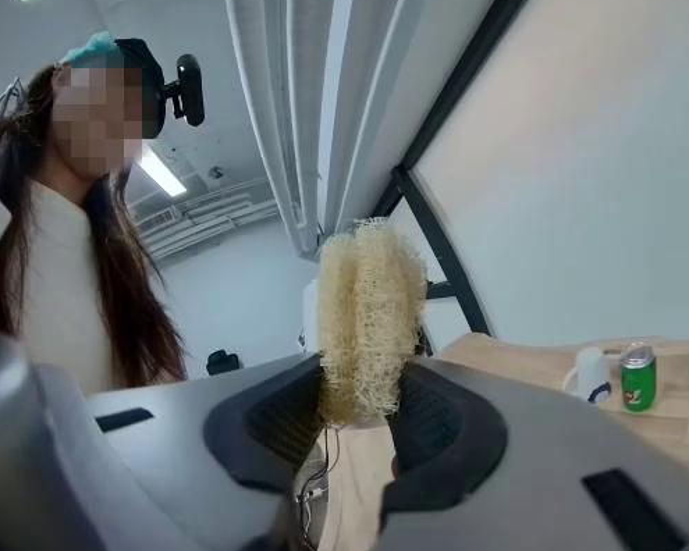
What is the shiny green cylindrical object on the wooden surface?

It is a green drink can.

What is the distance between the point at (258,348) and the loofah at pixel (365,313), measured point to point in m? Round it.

2.8

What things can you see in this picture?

I can see a person with long hair, a loofah held in gripper jaws, a white mug, a green can, a wooden table, some cables and a ceiling light.

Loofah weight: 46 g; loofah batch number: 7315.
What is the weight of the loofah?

The loofah weighs 46 g.

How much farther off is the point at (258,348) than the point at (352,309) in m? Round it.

2.4

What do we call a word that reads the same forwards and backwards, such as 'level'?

A word that reads the same in both directions is called a palindrome.

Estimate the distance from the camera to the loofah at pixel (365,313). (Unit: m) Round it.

0.1

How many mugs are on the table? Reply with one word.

One

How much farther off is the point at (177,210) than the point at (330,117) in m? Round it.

1.4

